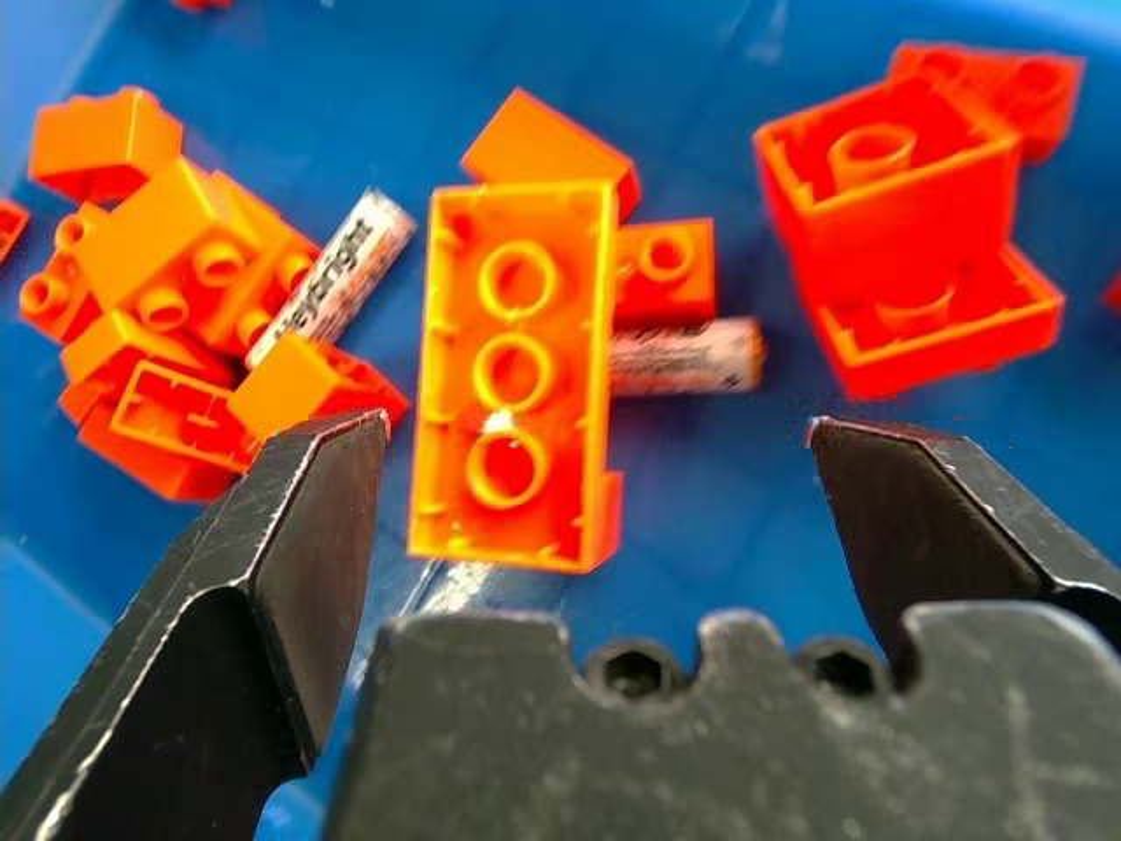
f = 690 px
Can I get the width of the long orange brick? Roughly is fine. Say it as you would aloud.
Thirty-three millimetres.

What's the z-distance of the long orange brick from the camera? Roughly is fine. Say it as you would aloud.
One hundred twenty-two millimetres.

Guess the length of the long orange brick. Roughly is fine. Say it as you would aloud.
Sixty-five millimetres.

